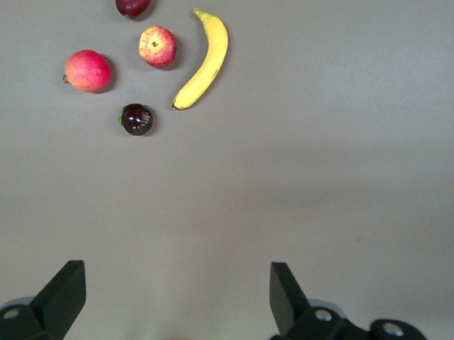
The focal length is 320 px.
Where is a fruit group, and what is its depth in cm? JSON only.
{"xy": [87, 69], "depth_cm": 55.5}
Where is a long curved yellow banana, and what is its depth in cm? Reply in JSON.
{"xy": [197, 85], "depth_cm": 58.1}
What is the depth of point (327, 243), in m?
0.663
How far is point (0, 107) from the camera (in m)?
0.635
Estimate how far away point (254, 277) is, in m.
0.679
